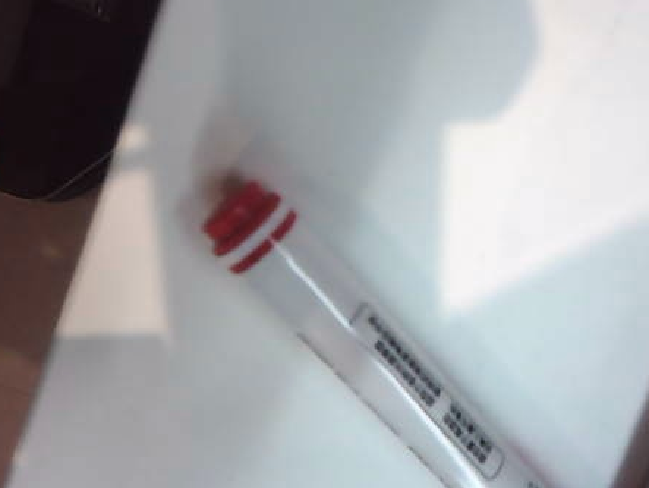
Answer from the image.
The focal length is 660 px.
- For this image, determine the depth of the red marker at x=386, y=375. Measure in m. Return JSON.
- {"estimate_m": 0.124}
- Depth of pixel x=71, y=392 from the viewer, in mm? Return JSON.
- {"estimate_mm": 143}
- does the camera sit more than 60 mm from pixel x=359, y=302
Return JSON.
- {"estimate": true}
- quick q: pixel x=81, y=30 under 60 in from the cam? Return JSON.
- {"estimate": true}
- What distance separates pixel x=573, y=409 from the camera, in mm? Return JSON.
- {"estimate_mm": 147}
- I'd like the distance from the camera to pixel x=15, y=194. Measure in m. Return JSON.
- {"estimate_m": 0.776}
